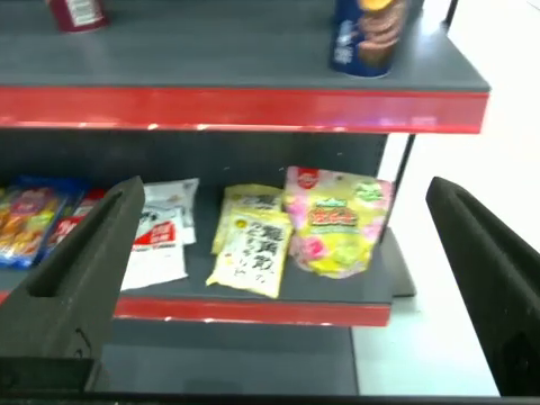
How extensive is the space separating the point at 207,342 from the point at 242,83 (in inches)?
33.34

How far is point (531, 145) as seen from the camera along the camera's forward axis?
1.828 meters

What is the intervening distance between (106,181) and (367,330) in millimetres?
894

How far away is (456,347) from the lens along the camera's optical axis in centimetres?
116.4

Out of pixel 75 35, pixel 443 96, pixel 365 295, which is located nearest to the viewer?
pixel 443 96

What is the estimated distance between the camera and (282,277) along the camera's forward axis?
702 mm

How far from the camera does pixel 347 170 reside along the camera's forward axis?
833 millimetres

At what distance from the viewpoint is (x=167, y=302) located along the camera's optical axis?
0.673 m

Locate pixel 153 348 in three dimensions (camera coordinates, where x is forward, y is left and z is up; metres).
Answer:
(1.011, 0.321, -0.403)

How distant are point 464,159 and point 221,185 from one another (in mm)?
1354

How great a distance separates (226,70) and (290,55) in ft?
0.255

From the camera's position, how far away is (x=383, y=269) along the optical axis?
72.3 centimetres

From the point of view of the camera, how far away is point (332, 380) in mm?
971

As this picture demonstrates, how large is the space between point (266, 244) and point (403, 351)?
699 mm

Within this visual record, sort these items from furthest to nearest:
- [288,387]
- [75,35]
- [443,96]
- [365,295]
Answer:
[288,387] → [365,295] → [75,35] → [443,96]

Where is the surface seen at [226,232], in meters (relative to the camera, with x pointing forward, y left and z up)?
(0.753, 0.087, -0.062)

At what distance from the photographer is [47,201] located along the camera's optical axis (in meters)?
0.788

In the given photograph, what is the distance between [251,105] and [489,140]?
1847 millimetres

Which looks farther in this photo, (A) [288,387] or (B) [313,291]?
(A) [288,387]

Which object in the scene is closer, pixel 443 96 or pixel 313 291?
pixel 443 96

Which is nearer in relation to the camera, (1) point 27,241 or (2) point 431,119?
(2) point 431,119

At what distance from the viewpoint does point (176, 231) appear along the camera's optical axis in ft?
2.390

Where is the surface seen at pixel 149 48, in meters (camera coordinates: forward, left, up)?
(0.435, 0.143, 0.182)
